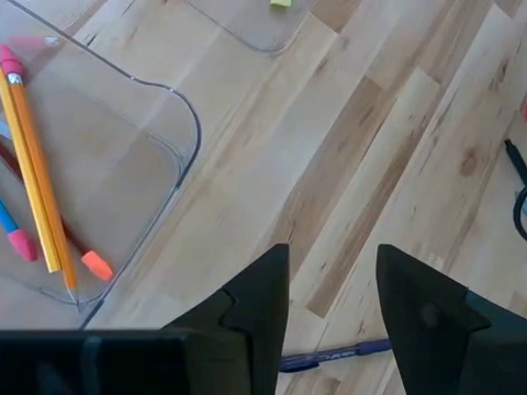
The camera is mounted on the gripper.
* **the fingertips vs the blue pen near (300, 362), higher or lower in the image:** higher
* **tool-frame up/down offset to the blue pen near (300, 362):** 18.7 centimetres down
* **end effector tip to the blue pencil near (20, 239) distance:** 26.7 centimetres
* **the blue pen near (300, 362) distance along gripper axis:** 15.0 centimetres
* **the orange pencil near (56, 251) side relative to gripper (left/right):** left
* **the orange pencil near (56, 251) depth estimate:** 25.6 centimetres
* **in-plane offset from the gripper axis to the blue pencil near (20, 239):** 22.1 centimetres to the left and 6.0 centimetres down
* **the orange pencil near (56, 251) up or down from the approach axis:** down
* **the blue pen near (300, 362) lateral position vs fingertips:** 1.6 centimetres to the left
